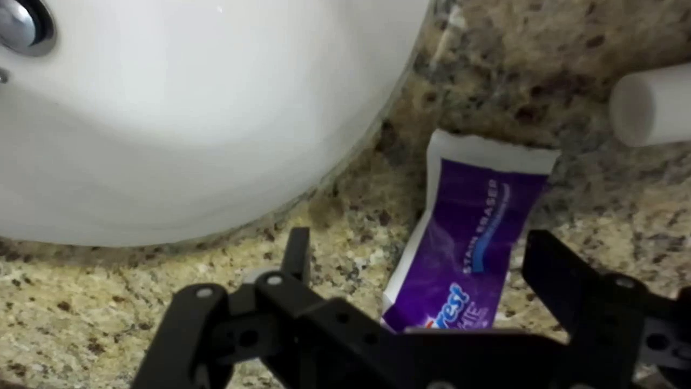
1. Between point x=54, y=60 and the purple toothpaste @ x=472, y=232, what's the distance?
Around 6.6 inches, point to point.
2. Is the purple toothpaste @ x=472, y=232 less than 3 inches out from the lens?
No.
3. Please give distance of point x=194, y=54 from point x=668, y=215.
They're about 7.8 inches apart.
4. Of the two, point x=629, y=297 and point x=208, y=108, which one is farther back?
Point x=208, y=108 is further.
